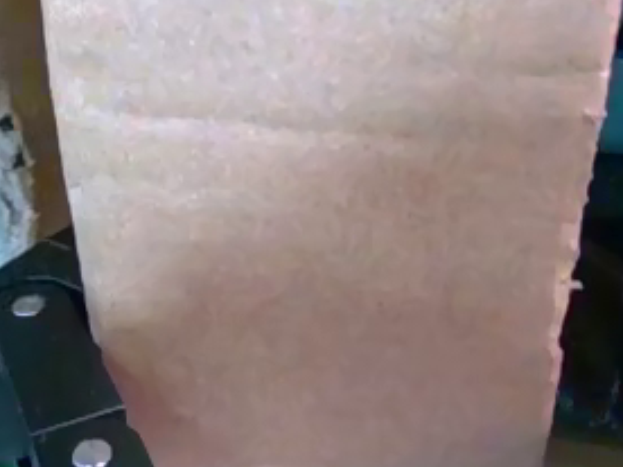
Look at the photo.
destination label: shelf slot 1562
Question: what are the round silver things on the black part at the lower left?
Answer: they look like screw or rivet heads.

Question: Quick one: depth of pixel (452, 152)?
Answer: 10.2 cm.

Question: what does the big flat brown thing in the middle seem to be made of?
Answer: brown cardboard

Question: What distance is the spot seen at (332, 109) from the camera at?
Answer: 10.1 cm.

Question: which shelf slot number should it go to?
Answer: slot 1562

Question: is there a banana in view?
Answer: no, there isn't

